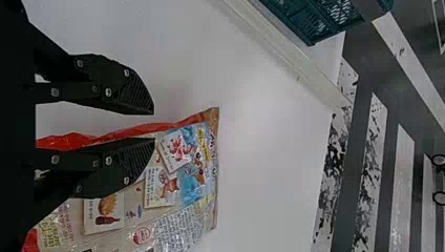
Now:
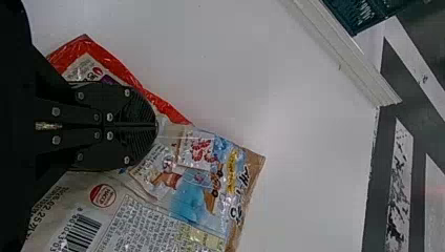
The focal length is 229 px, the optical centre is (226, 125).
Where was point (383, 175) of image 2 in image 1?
[358, 148]
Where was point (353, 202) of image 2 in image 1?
[307, 197]
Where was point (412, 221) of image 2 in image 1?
[383, 186]
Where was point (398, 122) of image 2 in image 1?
[374, 96]
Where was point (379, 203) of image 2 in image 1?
[353, 173]
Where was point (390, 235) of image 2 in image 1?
[362, 200]
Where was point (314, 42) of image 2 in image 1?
[273, 59]
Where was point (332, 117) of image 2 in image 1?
[289, 126]
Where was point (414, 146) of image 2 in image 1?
[387, 117]
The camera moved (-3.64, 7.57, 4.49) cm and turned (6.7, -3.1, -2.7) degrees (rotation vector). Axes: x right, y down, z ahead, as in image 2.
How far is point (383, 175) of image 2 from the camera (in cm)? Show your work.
In image 1: (358, 148)
Lens distortion: small
Corrected for the turn = (358, 148) rotated by (-6.7, 3.1, 2.7) degrees = (376, 184)
Shift in y = 184 − 175 = 9 px, too small to triangulate
Estimated depth ≈ 199.2 cm
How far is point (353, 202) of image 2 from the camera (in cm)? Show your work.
In image 1: (307, 197)
Lens distortion: small
Corrected for the turn = (307, 197) rotated by (-6.7, 3.1, 2.7) degrees = (321, 234)
Shift in x = 321 − 353 = -32 px
Pixels from centre = 321 − 226 = 95 px
Depth = (focal length × move right − pixels from centre × move ahead) ÷ shift = (229 × (-3.64) − 95 × 4.49) ÷ (-32) = (-833.56 − 426.55) ÷ (-32) = -1260.11 ÷ (-32) = 39.4 cm
